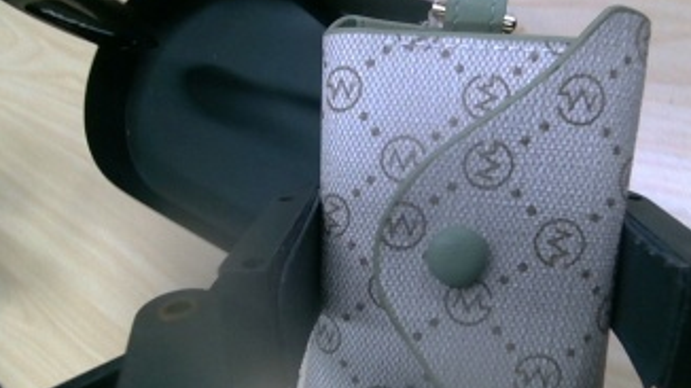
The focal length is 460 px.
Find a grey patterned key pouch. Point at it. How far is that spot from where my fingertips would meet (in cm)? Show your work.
Where the fingertips would meet: pixel (449, 215), depth: about 11.2 cm
Grey patterned key pouch: pixel (480, 119), depth: about 7.5 cm
Forward = object depth - fingertip depth = 7.5 - 11.2 = -3.7 cm
Right of the fingertips: about 0.2 cm
Down from the fingertips: about -1.8 cm
Total distance = sqrt(forward^2 + right^2 + down^2) = sqrt((-3.7)^2 + 0.2^2 + (-1.8)^2) = 4.1 cm
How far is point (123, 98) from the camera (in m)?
0.321
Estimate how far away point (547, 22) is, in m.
0.225
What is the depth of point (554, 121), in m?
0.074
